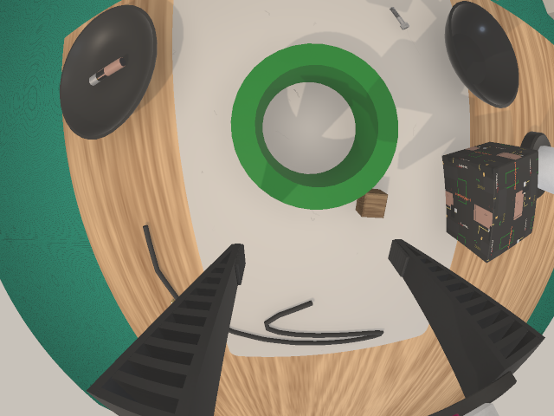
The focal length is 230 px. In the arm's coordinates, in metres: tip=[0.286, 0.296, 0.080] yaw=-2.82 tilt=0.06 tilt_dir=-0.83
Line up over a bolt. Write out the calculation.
Bolt: pixel (399, 19)
Spot straight below the gripper: (308, 209)
Error right in the picture ~ 0.085 m
Error up in the picture ~ 0.177 m
Picture right, in the arm's axes = (cos(yaw), sin(yaw)) = (cos(-2.82), sin(-2.82)) = (-0.949, -0.316)
Picture up, in the arm's axes = (-sin(yaw), cos(yaw)) = (0.316, -0.949)
Move = error right * picture right + error up * picture up = 0.085 * (-0.949, -0.316) + 0.177 * (0.316, -0.949) = (-0.025, -0.195) m
Goal = tip + move = (0.286, 0.296) + (-0.025, -0.195) = (0.261, 0.101) m
Distance to move = sqrt((-0.025)**2 + (-0.195)**2) = 0.197 m
Lined up before moving (within 0.02 m)? 0.197 >= 0.02, so no
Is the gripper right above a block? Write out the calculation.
Block: pixel (372, 204)
Spot straight below the gripper: (308, 209)
Error right in the picture ~ 0.050 m
Error up in the picture ~ 0.011 m
Picture right, in the arm's axes = (cos(yaw), sin(yaw)) = (cos(-2.82), sin(-2.82)) = (-0.949, -0.316)
Picture up, in the arm's axes = (-sin(yaw), cos(yaw)) = (0.316, -0.949)
Move = error right * picture right + error up * picture up = 0.050 * (-0.949, -0.316) + 0.011 * (0.316, -0.949) = (-0.044, -0.026) m
Goal = tip + move = (0.286, 0.296) + (-0.044, -0.026) = (0.242, 0.270) m
Distance to move = sqrt((-0.044)**2 + (-0.026)**2) = 0.051 m
Lined up (within 0.02 m)? 0.051 >= 0.02, so no
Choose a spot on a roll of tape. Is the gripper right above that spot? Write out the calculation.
Roll of tape: pixel (363, 106)
Spot straight below the gripper: (308, 209)
Error right in the picture ~ 0.036 m
Error up in the picture ~ 0.085 m
Picture right, in the arm's axes = (cos(yaw), sin(yaw)) = (cos(-2.82), sin(-2.82)) = (-0.949, -0.316)
Picture up, in the arm's axes = (-sin(yaw), cos(yaw)) = (0.316, -0.949)
Move = error right * picture right + error up * picture up = 0.036 * (-0.949, -0.316) + 0.085 * (0.316, -0.949) = (-0.007, -0.092) m
Goal = tip + move = (0.286, 0.296) + (-0.007, -0.092) = (0.279, 0.204) m
Distance to move = sqrt((-0.007)**2 + (-0.092)**2) = 0.092 m
Lined up (within 0.02 m)? 0.092 >= 0.02, so no
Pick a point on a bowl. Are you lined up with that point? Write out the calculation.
Bowl: pixel (117, 87)
Spot straight below the gripper: (308, 209)
Error right in the picture ~ -0.176 m
Error up in the picture ~ 0.125 m
Picture right, in the arm's axes = (cos(yaw), sin(yaw)) = (cos(-2.82), sin(-2.82)) = (-0.949, -0.316)
Picture up, in the arm's axes = (-sin(yaw), cos(yaw)) = (0.316, -0.949)
Move = error right * picture right + error up * picture up = -0.176 * (-0.949, -0.316) + 0.125 * (0.316, -0.949) = (0.207, -0.063) m
Goal = tip + move = (0.286, 0.296) + (0.207, -0.063) = (0.493, 0.233) m
Distance to move = sqrt(0.207**2 + (-0.063)**2) = 0.216 m
Lined up (within 0.02 m)? 0.216 >= 0.02, so no
